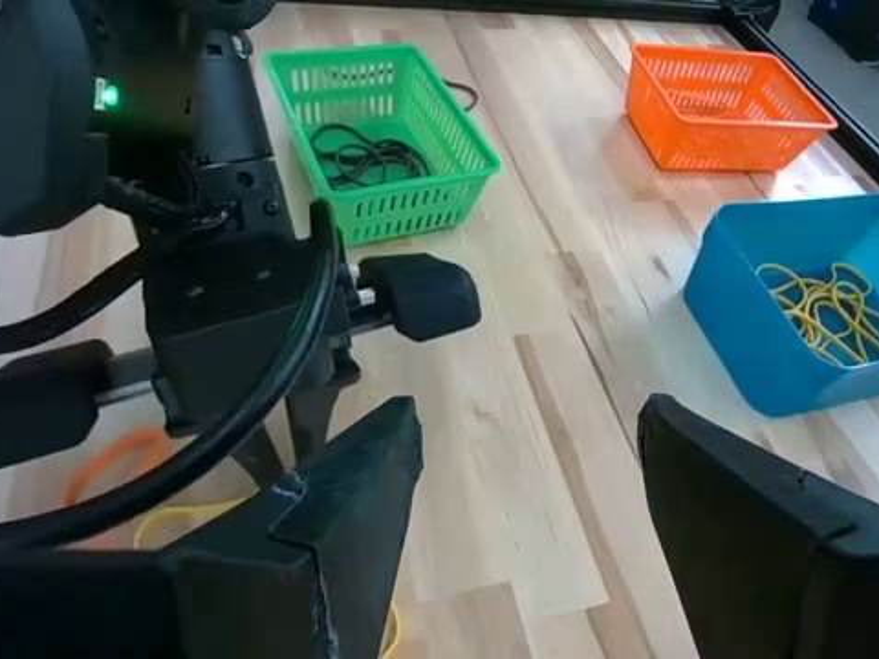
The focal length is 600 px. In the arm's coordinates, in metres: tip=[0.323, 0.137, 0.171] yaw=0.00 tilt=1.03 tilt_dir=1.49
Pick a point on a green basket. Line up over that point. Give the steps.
Green basket: pixel (385, 110)
Spot straight below the gripper: (448, 634)
Gap right in the picture ~ -0.065 m
Gap up in the picture ~ 0.362 m
Picture right, in the arm's axes = (cos(yaw), sin(yaw)) = (cos(0.00), sin(0.00)) = (1.000, 0.000)
Picture up, in the arm's axes = (-sin(yaw), cos(yaw)) = (0.000, 1.000)
Move = gap right * picture right + gap up * picture up = -0.065 * (1.000, 0.000) + 0.362 * (0.000, 1.000) = (-0.065, 0.362) m
New position = tip + move = (0.323, 0.137) + (-0.065, 0.362) = (0.258, 0.499) m
Length of the move = sqrt((-0.065)**2 + 0.362**2) = 0.368 m
Lined up before the move (within 0.02 m)? 0.368 >= 0.02, so no
